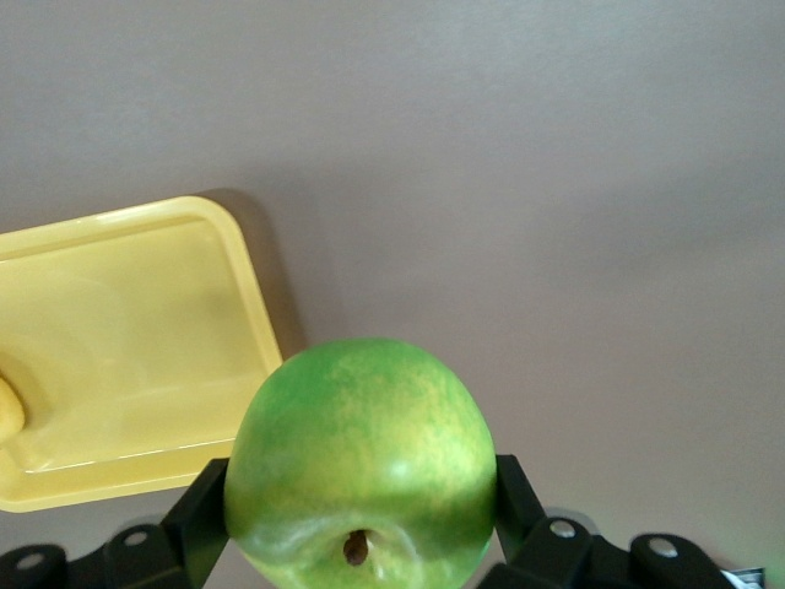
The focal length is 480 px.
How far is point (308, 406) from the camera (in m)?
0.12
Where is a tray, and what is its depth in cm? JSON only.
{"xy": [123, 308], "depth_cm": 41.3}
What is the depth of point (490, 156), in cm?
36.7
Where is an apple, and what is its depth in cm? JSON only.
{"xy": [361, 460], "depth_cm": 11.4}
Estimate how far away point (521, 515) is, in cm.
11.6
